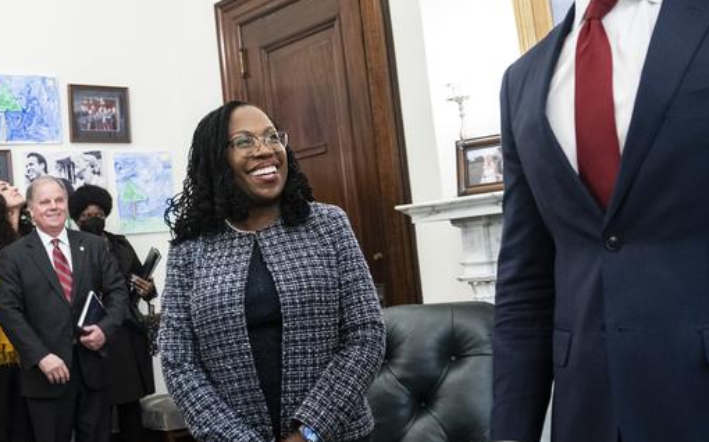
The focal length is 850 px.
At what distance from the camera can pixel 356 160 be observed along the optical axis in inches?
164

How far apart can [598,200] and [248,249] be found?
95 centimetres

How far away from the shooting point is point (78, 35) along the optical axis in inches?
189

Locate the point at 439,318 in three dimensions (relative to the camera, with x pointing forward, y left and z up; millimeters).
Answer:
(2278, -224, -258)

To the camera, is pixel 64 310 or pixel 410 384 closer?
pixel 410 384

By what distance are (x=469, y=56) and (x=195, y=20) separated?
7.76ft

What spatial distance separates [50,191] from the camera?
3686mm

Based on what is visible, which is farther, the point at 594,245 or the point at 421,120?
the point at 421,120

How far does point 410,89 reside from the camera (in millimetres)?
3881

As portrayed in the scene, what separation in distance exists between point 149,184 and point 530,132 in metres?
4.26

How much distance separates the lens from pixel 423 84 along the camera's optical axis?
381cm

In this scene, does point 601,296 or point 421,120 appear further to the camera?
point 421,120

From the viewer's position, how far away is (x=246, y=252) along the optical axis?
175cm

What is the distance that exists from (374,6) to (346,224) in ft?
7.63

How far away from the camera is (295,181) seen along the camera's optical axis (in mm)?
1871

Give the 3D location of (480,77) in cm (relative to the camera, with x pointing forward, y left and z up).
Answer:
(321, -47, 54)

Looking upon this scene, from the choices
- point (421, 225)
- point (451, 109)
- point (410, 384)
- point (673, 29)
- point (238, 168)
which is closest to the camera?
point (673, 29)

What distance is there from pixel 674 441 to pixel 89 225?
13.0 feet

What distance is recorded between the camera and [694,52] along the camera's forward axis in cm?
87

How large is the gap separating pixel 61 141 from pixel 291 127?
132 centimetres

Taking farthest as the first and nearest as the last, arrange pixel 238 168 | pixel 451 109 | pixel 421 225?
1. pixel 421 225
2. pixel 451 109
3. pixel 238 168

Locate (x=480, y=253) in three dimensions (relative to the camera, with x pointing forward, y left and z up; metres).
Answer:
(3.05, -0.44, -0.11)

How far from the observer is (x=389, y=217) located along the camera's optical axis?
399cm
